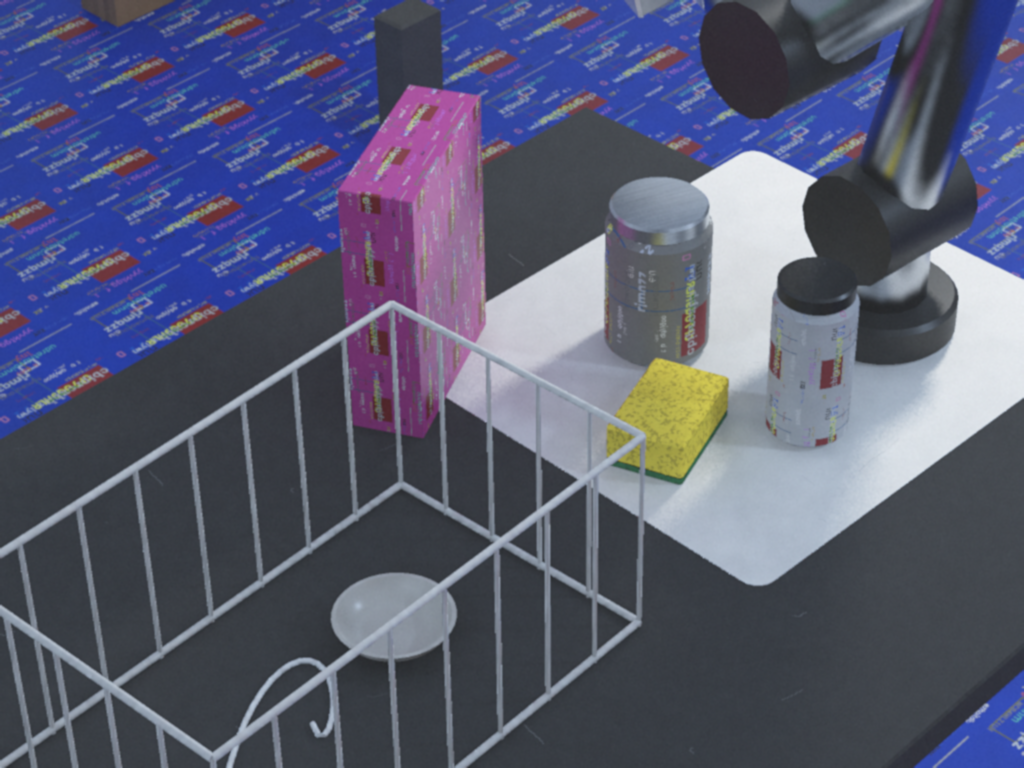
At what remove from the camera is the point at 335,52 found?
12.348 ft

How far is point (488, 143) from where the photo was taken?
3.552 meters

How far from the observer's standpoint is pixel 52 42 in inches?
149.61

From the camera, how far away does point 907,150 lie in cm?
188.6

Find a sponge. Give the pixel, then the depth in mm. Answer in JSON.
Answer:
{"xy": [670, 419], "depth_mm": 1886}

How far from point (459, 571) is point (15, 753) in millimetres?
346

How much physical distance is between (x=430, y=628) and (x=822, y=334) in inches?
14.46

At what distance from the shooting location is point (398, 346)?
1884 mm

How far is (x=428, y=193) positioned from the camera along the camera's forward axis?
72.16 inches

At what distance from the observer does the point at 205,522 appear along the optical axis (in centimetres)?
185.8

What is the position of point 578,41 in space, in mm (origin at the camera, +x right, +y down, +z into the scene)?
(101, -521, 3780)

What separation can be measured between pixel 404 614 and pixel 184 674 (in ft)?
0.893

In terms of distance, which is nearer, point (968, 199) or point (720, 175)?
point (968, 199)

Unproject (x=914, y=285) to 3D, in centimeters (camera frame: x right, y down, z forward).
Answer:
(32.2, -7.9, 198.7)

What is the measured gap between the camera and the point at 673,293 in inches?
76.81

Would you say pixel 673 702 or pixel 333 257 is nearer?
pixel 673 702

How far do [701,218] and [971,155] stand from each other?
1.665 metres

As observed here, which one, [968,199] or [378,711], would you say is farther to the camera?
[968,199]

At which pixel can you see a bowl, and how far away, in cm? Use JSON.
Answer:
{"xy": [381, 606], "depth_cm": 177.4}
